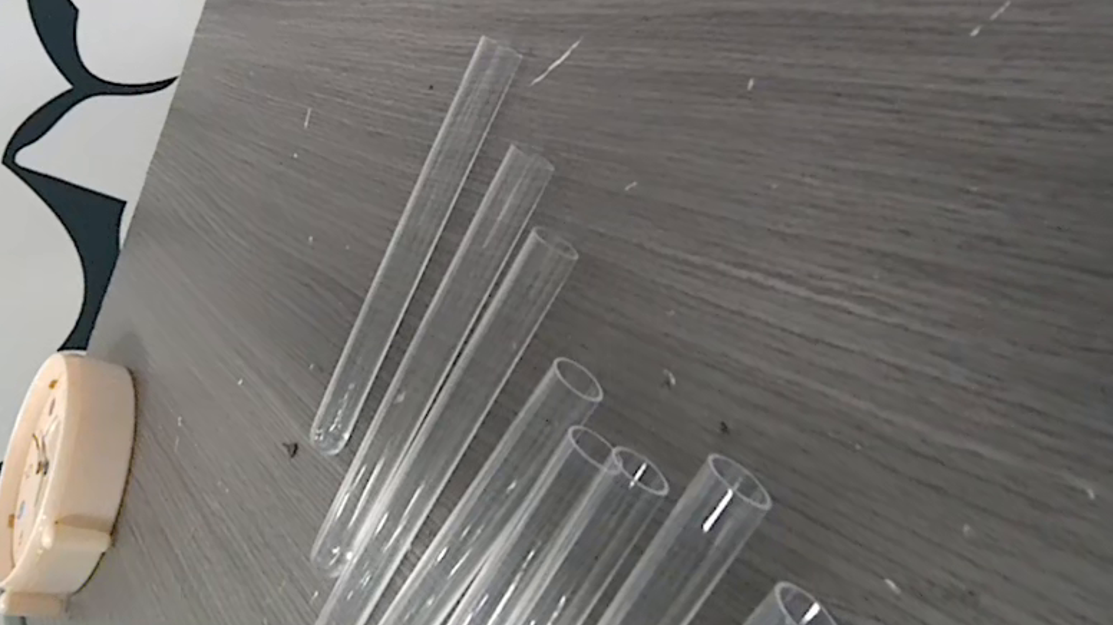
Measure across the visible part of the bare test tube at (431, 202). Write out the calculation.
Real size ~ 16.2 cm
Opposite edges: (320, 450), (503, 44)
Size in the image = sqrt((503 - 320)**2 + (450 - 44)**2) = 445 px
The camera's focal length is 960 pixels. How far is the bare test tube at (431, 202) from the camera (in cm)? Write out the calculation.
Depth = focal length * real size / size in the image = 960 * 16.2 / 445 = 34.9 cm
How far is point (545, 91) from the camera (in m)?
0.321
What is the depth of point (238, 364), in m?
0.461
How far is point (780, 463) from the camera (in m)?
0.207
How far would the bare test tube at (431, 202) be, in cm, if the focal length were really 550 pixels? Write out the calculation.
Depth = focal length * real size / size in the image = 550 * 16.2 / 445 = 20.0 cm
